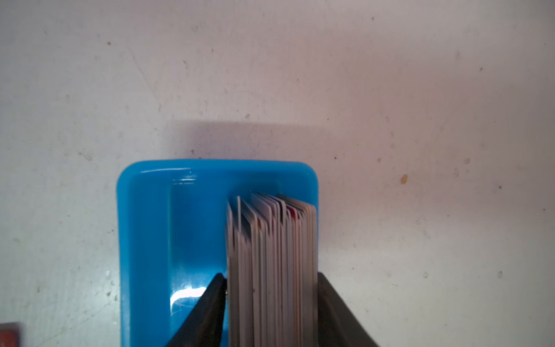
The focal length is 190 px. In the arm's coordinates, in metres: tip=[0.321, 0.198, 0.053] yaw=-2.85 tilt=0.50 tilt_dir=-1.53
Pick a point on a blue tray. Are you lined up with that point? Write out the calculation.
Blue tray: at (174, 195)
Going straight down, the gripper lands at: (264, 283)
Error right in the picture: about -0.052 m
Error up in the picture: about 0.036 m
Picture right, in the arm's axes = (cos(yaw), sin(yaw)) = (cos(-2.85), sin(-2.85)) = (-0.958, -0.287)
Picture up, in the arm's axes = (-sin(yaw), cos(yaw)) = (0.287, -0.958)
Move = error right * picture right + error up * picture up = -0.052 * (-0.958, -0.287) + 0.036 * (0.287, -0.958) = (0.060, -0.020) m
Goal = tip + move = (0.321, 0.198) + (0.060, -0.020) = (0.381, 0.178) m
Distance to move = sqrt(0.060^2 + (-0.020)^2) = 0.063 m
Lined up (within 0.02 m)? 0.063 >= 0.02, so no
